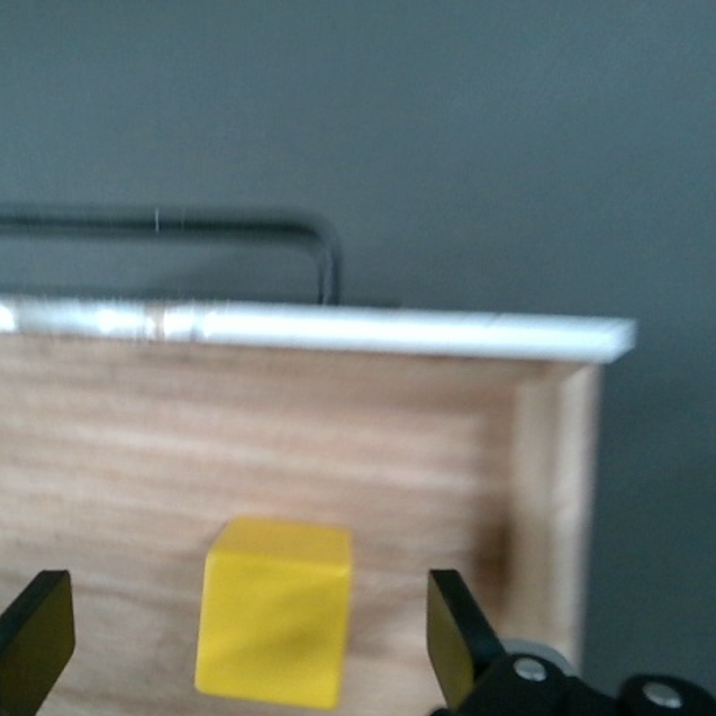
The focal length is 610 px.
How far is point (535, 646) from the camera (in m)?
0.185
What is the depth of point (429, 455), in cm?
24.7
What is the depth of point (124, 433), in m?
0.255
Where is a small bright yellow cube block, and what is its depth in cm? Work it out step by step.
Location: (275, 602)
Endpoints: (203, 604), (347, 619)
Size in the image = √((347 - 203)² + (619 - 604)²) = 145 px
Actual size ≈ 4.5 cm
Depth = focal length · actual size / size in the image = 610 · 4.5 / 145 = 18.9 cm
